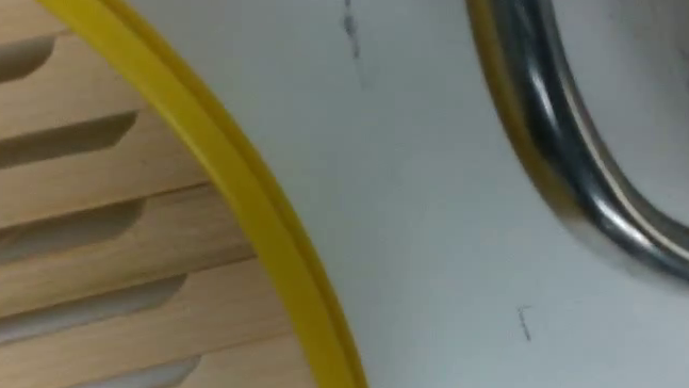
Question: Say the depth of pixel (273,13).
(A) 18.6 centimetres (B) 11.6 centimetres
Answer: (A) 18.6 centimetres

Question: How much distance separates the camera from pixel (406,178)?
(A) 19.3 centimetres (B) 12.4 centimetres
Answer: (A) 19.3 centimetres

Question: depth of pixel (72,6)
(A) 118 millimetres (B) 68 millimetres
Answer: (A) 118 millimetres

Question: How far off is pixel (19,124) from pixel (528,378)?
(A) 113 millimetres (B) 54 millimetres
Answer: (A) 113 millimetres

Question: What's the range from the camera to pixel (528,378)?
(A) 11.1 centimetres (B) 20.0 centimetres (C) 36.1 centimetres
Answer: (B) 20.0 centimetres

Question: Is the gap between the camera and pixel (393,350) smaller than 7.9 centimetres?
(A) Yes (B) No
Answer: (B) No

